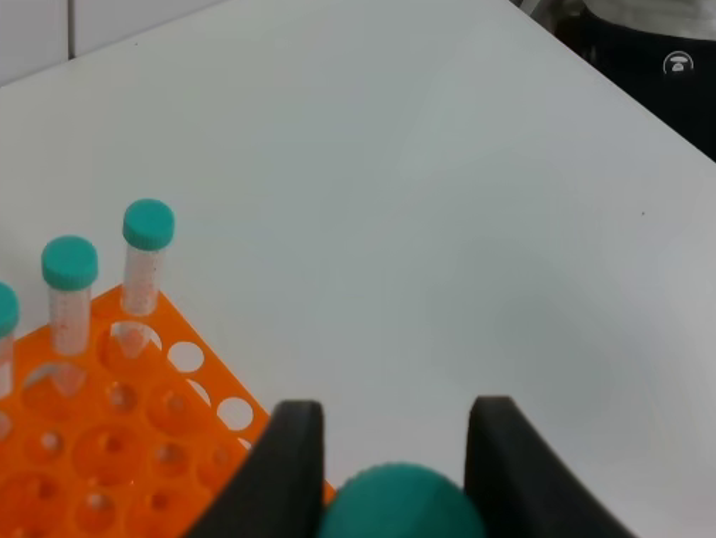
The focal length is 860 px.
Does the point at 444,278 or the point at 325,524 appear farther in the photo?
the point at 444,278

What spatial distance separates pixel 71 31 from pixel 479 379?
0.286 meters

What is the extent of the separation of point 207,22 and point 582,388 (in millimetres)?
317

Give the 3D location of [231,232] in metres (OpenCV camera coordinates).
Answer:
(-0.065, -0.019, 0.446)

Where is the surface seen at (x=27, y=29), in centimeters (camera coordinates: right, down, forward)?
(-17.0, -12.3, 44.7)

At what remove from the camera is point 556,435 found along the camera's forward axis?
16.42 inches

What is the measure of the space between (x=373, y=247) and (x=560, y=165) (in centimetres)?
15.3

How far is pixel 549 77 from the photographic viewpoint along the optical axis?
1.958ft

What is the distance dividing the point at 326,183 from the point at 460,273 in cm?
9.0

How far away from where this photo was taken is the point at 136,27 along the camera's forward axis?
19.92 inches

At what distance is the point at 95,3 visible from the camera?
0.466m

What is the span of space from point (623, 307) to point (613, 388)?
5.6 centimetres

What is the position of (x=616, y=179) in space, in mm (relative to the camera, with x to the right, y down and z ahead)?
(164, -57, 546)

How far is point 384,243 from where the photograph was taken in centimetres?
46.6

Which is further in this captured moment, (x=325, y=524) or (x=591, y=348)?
(x=591, y=348)

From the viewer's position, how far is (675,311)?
48.5 cm

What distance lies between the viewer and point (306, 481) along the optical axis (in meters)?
0.103

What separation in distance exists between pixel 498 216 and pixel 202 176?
6.73 inches

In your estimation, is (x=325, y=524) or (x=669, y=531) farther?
(x=669, y=531)

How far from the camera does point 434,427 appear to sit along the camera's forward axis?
1.325 feet

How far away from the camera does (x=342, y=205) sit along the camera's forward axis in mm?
477
